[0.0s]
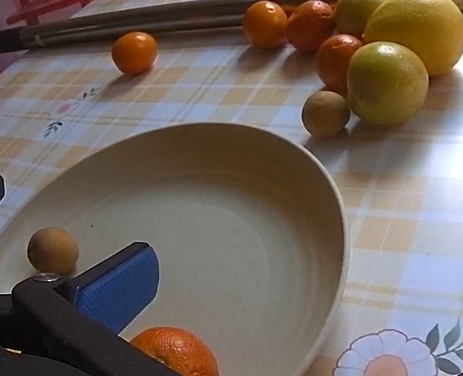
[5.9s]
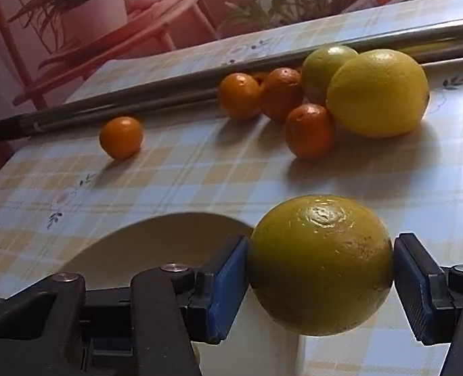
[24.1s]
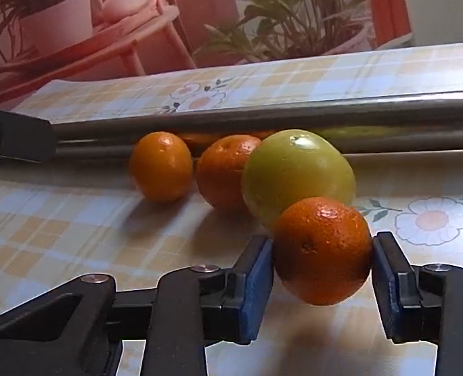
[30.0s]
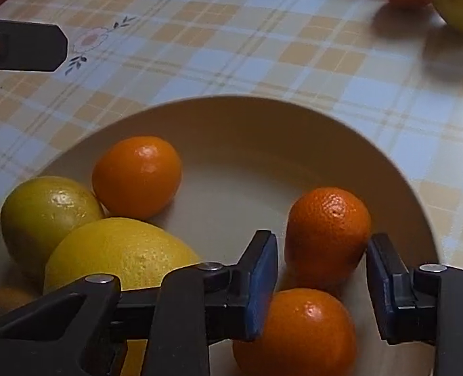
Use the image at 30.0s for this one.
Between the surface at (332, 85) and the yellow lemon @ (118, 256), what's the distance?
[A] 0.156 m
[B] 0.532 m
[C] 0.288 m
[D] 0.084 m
A
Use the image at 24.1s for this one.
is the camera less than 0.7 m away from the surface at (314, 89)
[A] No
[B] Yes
B
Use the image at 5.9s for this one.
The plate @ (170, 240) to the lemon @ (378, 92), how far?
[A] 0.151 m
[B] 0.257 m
A
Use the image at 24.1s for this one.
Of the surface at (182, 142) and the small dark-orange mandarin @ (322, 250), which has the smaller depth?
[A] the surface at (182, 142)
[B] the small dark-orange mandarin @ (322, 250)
B
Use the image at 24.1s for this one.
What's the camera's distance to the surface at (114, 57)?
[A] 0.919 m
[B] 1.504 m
A
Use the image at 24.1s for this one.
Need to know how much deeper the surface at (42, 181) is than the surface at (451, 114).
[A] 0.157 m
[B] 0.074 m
A
